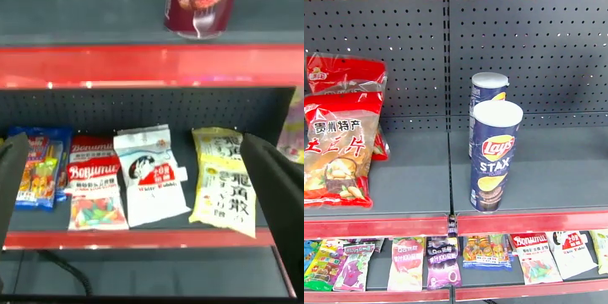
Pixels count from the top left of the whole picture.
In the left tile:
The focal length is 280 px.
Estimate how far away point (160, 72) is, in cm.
27.9
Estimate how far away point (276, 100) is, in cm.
69.4
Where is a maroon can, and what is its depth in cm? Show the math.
Pixel: (198, 15)
Edge pixels: (165, 19), (228, 19)
Apparent size = 228 − 165 = 63 px
Actual size ≈ 6.0 cm
Depth = focal length × actual size / apparent size = 280 × 6.0 / 63 = 26.7 cm
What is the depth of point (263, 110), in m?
0.72
